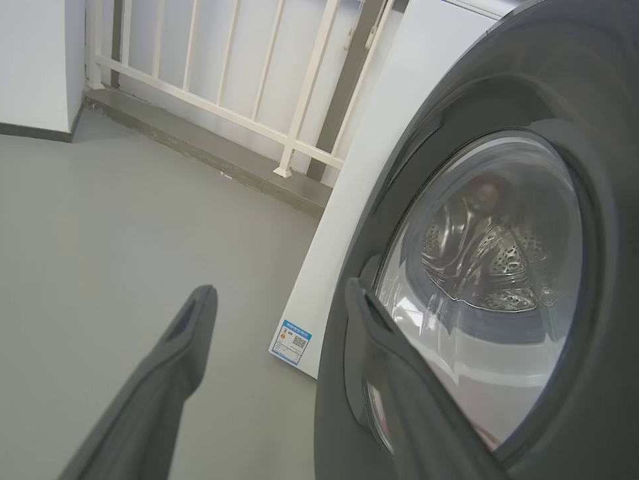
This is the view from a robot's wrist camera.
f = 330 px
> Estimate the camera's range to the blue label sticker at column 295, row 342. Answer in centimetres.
It's 63.4cm away.
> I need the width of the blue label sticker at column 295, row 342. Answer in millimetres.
It measures about 66mm.
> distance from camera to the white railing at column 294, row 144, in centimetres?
123.3cm.
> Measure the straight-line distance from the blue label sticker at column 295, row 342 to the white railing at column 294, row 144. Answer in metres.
Close to 0.811m.
